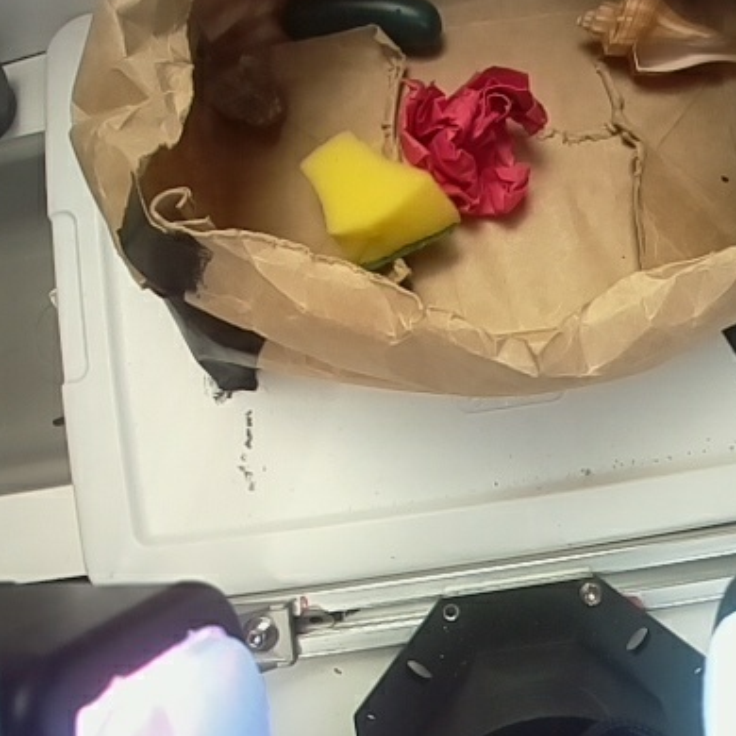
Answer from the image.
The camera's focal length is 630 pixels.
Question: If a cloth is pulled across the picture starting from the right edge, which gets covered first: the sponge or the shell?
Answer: the shell

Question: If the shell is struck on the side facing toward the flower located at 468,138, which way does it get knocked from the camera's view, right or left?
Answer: right

